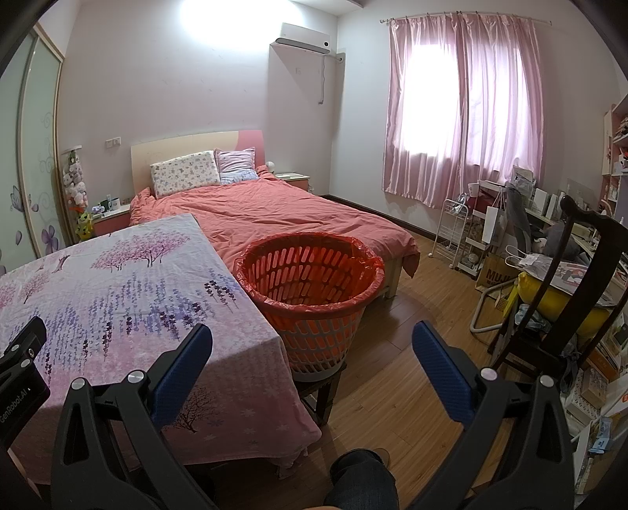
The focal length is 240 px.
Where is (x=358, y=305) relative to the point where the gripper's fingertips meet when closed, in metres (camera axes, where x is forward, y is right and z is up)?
(0.238, 0.067, -0.040)

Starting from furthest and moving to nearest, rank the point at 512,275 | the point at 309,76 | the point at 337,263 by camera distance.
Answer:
the point at 309,76 → the point at 512,275 → the point at 337,263

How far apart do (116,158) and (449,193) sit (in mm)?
3353

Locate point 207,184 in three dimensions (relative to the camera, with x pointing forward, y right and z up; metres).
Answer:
(2.124, -1.035, 0.685)

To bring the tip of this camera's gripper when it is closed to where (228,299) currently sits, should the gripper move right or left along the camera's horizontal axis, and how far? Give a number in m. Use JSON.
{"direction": "left", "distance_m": 0.127}

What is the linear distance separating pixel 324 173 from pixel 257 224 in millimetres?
2349

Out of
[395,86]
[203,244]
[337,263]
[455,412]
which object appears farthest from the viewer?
[395,86]

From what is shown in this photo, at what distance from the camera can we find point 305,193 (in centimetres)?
198.6

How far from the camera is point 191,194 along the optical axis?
1.91 metres

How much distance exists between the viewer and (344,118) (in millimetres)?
2964

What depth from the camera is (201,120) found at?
2.10 m

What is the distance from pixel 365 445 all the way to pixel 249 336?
0.80m

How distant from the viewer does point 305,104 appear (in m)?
2.75

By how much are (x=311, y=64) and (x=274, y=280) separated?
3278mm

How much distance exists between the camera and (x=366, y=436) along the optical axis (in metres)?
0.73

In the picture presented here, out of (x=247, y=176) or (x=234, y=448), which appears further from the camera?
(x=247, y=176)

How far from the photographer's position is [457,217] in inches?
79.14

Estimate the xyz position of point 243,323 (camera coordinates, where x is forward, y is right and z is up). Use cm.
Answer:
(29.7, -9.3, -8.8)

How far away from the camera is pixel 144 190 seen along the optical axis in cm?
182.8

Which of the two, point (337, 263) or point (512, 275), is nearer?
point (337, 263)

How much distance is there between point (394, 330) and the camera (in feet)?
4.15

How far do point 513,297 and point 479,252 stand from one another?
0.62 meters

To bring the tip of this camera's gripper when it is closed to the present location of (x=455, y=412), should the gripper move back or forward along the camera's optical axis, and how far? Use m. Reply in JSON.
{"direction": "back", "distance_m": 0.069}

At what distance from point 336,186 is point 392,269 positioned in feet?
7.61

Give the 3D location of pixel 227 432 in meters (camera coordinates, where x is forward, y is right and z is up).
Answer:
(0.257, -0.122, -0.250)

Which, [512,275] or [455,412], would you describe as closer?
[455,412]

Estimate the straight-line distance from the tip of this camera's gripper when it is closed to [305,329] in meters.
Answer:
0.25
